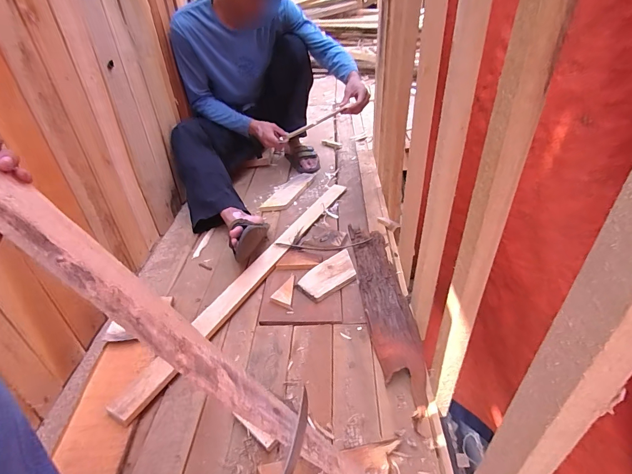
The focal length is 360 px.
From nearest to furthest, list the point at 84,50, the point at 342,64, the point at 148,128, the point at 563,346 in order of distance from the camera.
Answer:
the point at 563,346 → the point at 84,50 → the point at 148,128 → the point at 342,64

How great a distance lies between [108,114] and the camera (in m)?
0.89

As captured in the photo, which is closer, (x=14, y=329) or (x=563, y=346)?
(x=563, y=346)

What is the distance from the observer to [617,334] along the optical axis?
23.4 cm

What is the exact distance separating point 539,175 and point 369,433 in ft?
2.09

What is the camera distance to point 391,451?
23.05 inches

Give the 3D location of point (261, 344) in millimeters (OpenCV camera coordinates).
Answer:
(-119, 235, 774)

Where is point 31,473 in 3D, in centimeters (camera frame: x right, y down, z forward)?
(-27.2, 22.6, 34.0)

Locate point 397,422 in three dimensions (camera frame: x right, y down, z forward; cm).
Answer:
(14.4, 32.6, 62.7)

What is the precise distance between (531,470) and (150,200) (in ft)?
3.50

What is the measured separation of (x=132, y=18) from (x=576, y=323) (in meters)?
1.25

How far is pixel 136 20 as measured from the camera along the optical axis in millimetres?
1028

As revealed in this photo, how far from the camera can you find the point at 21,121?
637 millimetres

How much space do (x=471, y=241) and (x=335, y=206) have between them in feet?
2.49

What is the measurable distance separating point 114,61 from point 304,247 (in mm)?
677

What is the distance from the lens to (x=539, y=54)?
1.044ft

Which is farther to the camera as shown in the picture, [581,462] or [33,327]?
[581,462]

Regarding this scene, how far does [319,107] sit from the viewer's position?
2137mm

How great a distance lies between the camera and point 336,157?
154.1 cm

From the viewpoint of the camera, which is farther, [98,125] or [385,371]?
[98,125]

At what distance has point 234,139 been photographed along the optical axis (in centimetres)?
139.1

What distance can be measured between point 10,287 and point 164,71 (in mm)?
870

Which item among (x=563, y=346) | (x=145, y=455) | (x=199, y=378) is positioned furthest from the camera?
(x=145, y=455)
